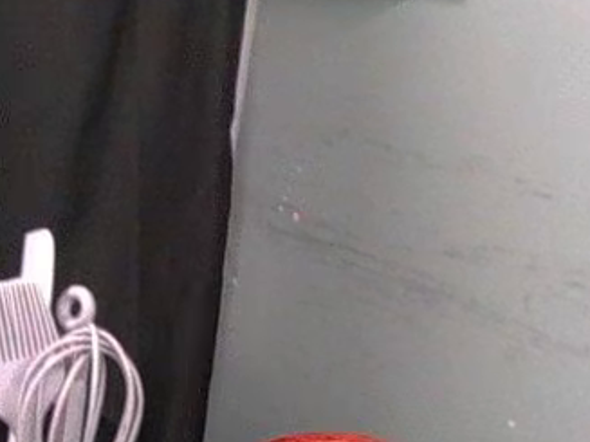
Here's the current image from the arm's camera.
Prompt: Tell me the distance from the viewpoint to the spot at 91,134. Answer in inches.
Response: About 34in.

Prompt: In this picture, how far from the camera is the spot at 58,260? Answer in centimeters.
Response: About 89cm from the camera.

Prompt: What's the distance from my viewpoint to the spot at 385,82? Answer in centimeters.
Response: Maybe 80cm.

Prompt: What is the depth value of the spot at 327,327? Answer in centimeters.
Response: The spot at 327,327 sits about 87cm away.

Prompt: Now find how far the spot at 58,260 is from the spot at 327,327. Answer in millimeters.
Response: ~349mm

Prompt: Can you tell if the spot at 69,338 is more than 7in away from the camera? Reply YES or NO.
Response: YES

